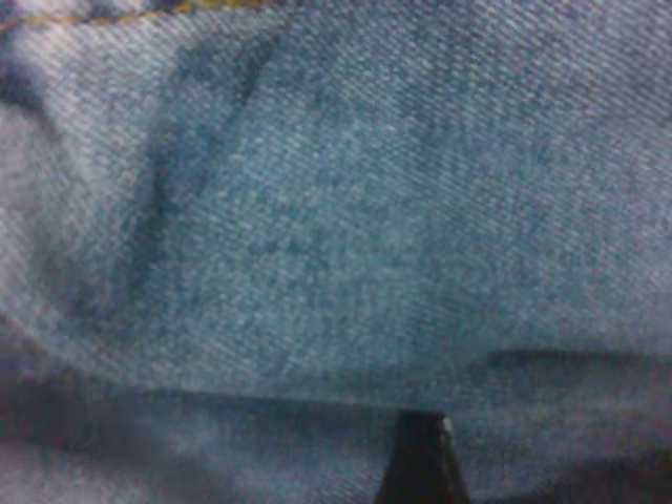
Input: What's the depth of the spot at pixel (533, 149) in this frame?
1. 0.030 m
2. 0.103 m
3. 0.055 m
Output: 2
Input: What's the depth of the spot at pixel (552, 151) in this frame?
1. 0.212 m
2. 0.103 m
3. 0.436 m
Output: 2
Input: What's the depth of the spot at pixel (511, 152) in this frame?
1. 0.220 m
2. 0.985 m
3. 0.465 m
4. 0.104 m
Output: 4
